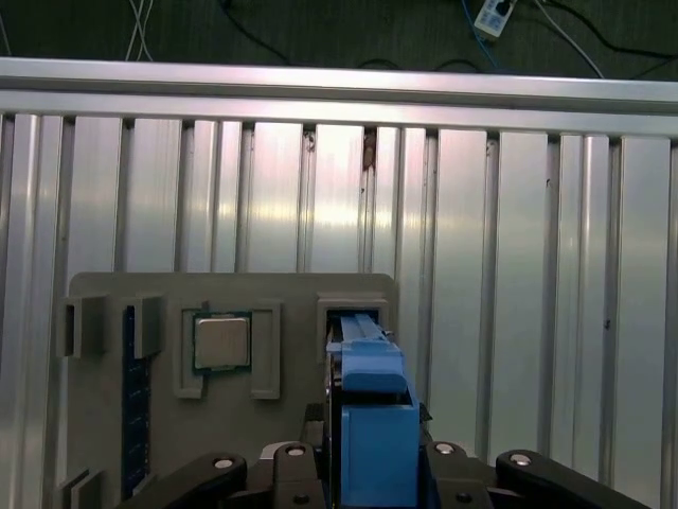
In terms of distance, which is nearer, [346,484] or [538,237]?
[346,484]

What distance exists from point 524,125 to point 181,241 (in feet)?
0.778

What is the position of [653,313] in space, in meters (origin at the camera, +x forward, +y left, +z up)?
(0.270, -0.205, -0.035)

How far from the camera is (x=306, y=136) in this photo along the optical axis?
0.283 m

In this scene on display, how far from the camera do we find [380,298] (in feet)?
0.855

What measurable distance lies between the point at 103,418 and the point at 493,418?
0.248 metres

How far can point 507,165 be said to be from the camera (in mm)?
273

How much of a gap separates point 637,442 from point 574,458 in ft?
0.136

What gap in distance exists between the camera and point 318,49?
1.128 metres

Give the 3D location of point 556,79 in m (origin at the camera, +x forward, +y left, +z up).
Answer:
(0.272, -0.144, 0.118)

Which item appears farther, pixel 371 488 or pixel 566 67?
pixel 566 67

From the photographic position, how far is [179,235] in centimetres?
27.6

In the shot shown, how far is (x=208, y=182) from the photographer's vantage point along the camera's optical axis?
10.84 inches

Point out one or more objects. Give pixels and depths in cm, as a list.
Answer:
- processor chip [220,341]: 25.4 cm
- memory stick [130,403]: 24.5 cm

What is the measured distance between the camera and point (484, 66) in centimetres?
112.2

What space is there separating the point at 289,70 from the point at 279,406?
8.47 inches

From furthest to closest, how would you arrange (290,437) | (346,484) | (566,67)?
(566,67)
(290,437)
(346,484)

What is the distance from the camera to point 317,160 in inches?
10.80
